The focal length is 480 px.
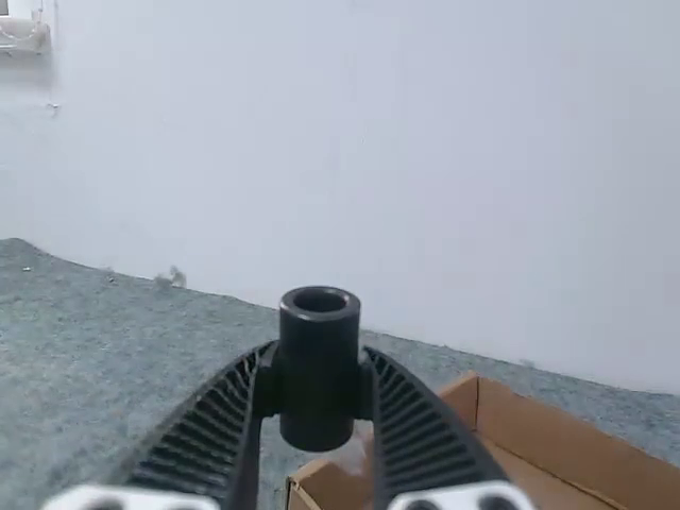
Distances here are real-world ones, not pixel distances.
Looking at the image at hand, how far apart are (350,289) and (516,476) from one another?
21.2 centimetres

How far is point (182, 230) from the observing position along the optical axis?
18.88 inches

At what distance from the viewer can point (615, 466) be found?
0.767 ft

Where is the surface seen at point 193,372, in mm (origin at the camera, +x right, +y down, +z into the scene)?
(-111, 83, 341)

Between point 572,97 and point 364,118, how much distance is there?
0.501ft

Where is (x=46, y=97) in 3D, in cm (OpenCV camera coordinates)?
(-31.8, -16.6, 50.1)

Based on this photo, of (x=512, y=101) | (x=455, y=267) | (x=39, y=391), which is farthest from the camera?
(x=455, y=267)

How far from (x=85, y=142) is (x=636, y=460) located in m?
0.54

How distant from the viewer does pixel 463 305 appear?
1.303ft

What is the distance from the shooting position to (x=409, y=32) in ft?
1.18

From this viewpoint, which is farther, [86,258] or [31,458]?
[86,258]

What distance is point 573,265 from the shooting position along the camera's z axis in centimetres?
36.2

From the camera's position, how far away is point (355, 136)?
1.297 ft

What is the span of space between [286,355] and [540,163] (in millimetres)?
298

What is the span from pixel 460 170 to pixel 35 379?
336 millimetres

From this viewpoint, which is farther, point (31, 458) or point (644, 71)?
point (644, 71)

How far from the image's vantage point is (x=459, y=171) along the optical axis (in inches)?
14.71

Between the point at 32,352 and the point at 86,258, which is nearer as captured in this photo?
the point at 32,352

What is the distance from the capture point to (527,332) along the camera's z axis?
384mm

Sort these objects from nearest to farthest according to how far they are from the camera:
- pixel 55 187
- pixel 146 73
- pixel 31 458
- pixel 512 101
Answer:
1. pixel 31 458
2. pixel 512 101
3. pixel 146 73
4. pixel 55 187

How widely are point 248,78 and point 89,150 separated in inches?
7.98

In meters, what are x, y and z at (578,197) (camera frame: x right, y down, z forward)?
(0.166, -0.043, 0.350)

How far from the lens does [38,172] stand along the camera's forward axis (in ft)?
1.73
